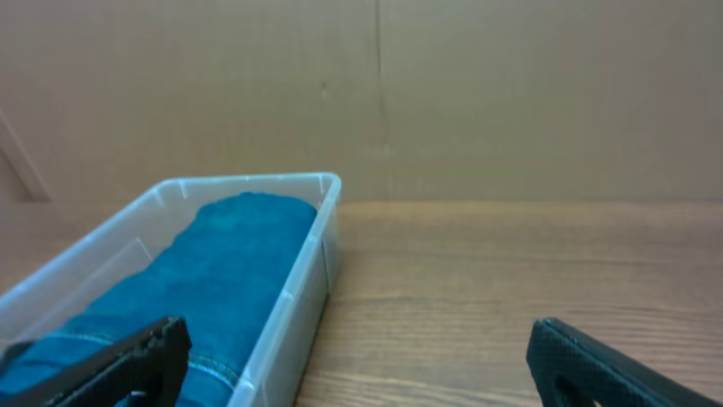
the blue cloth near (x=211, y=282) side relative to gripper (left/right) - left
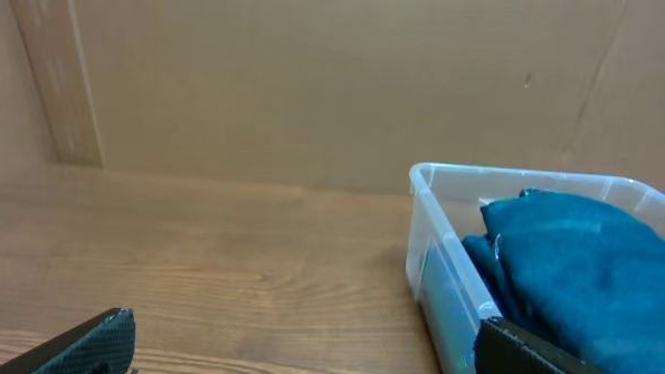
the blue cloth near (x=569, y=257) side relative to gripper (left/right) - right
